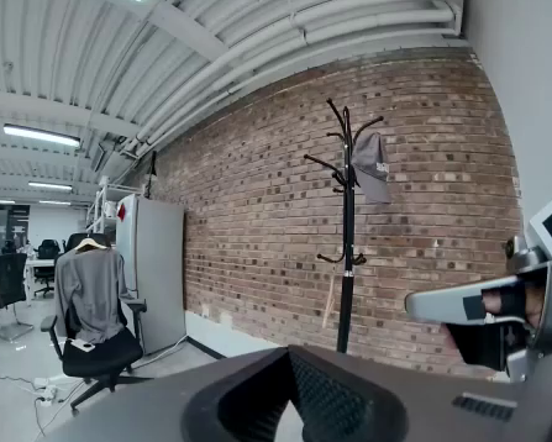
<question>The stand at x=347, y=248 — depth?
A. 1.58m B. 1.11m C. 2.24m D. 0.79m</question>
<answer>D. 0.79m</answer>
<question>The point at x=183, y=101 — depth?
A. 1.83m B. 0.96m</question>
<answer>A. 1.83m</answer>
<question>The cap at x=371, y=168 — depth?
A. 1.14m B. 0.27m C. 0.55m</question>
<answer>C. 0.55m</answer>
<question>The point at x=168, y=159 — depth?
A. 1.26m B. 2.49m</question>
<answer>B. 2.49m</answer>
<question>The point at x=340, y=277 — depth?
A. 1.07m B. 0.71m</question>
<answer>A. 1.07m</answer>
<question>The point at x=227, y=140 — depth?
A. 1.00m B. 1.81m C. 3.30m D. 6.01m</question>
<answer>B. 1.81m</answer>
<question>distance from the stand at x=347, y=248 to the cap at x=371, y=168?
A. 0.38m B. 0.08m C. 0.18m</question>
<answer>A. 0.38m</answer>
